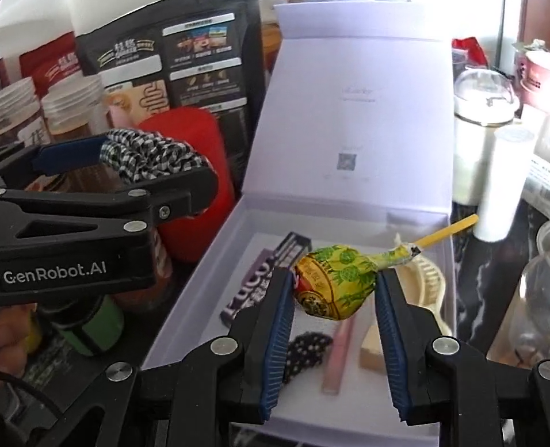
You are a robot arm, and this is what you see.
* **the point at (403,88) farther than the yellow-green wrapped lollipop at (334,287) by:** 25.1 centimeters
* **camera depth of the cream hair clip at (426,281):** 26.3 centimeters
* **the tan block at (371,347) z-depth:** 25.0 centimeters
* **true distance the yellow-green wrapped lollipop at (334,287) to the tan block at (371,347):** 16.7 centimeters
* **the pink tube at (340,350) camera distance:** 27.9 centimeters
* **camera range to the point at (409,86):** 35.8 centimeters
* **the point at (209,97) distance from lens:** 39.9 centimeters
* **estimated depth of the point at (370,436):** 19.1 centimeters
